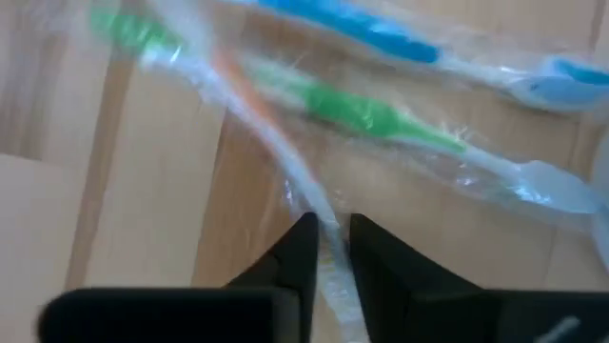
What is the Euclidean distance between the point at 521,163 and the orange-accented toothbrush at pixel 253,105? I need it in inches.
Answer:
4.0 inches
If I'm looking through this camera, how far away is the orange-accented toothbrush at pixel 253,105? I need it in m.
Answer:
0.111 meters
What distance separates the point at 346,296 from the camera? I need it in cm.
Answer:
11.3 centimeters
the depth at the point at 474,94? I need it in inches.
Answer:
4.4 inches
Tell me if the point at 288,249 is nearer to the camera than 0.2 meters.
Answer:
Yep
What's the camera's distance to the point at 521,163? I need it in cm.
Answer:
11.3 centimeters
